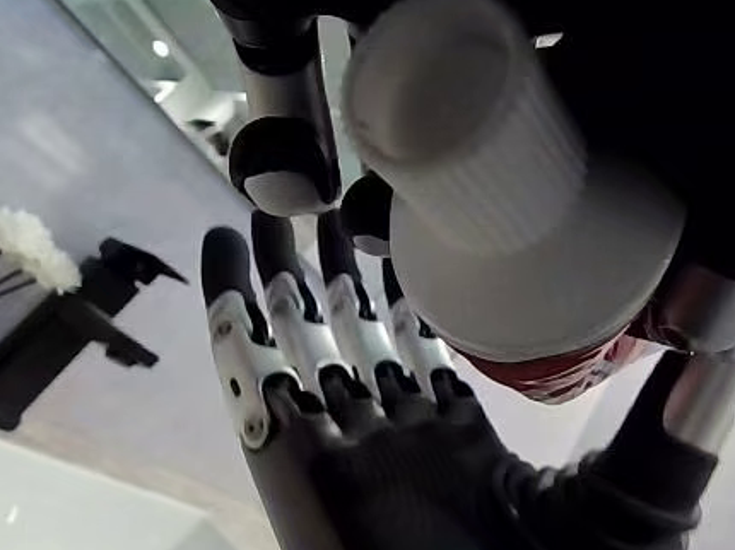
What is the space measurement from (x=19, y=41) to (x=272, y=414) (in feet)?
1.437

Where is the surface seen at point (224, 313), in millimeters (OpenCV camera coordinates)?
(-37, 10, 141)

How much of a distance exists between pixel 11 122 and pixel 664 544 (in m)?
0.499

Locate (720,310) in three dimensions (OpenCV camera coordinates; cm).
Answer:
(5.1, 0.5, 6.8)

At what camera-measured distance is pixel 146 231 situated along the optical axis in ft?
1.714

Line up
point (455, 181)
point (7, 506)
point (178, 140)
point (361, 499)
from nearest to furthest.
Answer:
point (455, 181) < point (361, 499) < point (7, 506) < point (178, 140)

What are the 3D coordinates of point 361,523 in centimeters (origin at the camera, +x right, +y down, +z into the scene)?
(-0.1, 4.7, 9.5)

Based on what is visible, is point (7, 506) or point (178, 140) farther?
point (178, 140)

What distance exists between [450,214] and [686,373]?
6.9 centimetres

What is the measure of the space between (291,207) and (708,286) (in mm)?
91

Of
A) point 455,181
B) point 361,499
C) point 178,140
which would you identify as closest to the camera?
point 455,181

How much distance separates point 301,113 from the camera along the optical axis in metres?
0.118

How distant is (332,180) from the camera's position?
4.91 inches

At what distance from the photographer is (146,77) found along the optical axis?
49.0 centimetres

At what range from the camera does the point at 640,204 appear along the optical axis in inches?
2.39

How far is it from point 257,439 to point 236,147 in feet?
0.211

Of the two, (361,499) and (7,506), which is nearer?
(361,499)

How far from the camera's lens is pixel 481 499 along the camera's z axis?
0.331 ft

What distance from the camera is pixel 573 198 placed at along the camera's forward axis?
0.208 ft

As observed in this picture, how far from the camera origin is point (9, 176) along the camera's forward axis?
43.9 centimetres

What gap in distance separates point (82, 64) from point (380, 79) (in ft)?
1.575

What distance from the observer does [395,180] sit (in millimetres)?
63
